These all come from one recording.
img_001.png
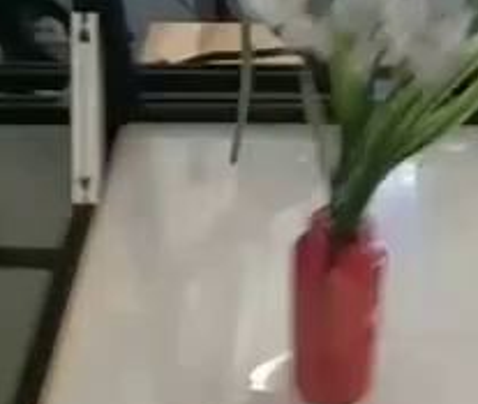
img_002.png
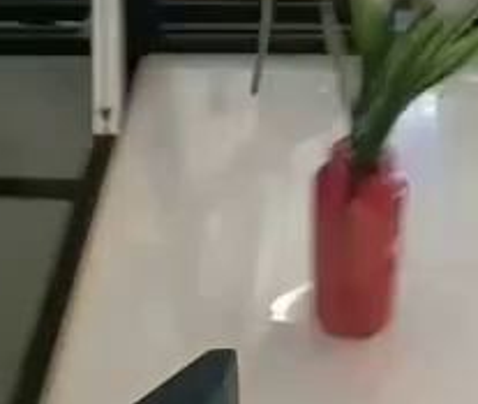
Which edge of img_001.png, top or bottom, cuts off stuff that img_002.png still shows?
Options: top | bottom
bottom
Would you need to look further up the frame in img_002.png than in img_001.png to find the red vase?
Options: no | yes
yes
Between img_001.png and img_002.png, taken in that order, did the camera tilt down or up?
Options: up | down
down
